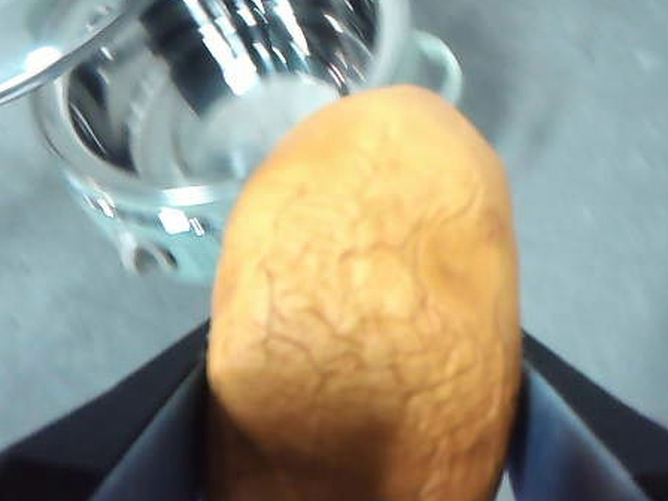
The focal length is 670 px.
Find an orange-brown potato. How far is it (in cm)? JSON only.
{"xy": [364, 355], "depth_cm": 8.7}
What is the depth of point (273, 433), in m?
0.088
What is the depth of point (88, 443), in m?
0.082
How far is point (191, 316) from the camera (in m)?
0.468
